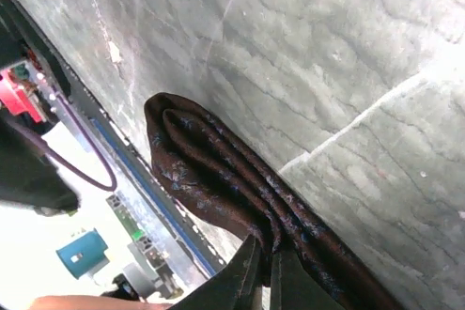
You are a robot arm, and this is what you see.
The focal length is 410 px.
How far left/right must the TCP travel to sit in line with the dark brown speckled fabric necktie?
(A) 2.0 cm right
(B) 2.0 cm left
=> B
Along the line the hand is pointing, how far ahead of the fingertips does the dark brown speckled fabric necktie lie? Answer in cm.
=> 1.7 cm
